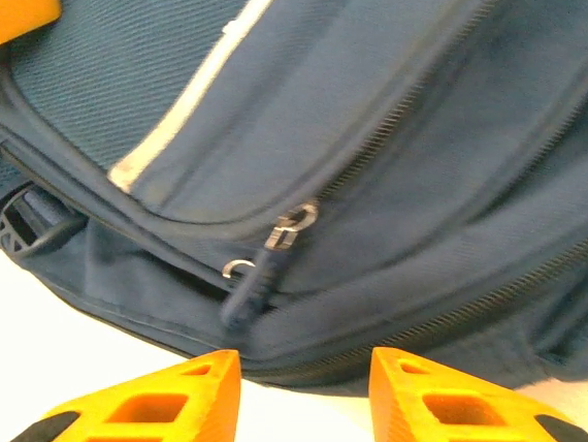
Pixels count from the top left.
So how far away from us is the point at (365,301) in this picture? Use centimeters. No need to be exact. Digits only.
11
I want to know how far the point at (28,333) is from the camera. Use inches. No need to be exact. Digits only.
8
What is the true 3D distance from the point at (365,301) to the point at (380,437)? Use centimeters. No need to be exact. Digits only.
4
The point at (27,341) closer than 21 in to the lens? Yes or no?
yes
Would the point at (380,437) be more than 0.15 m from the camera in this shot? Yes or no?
no
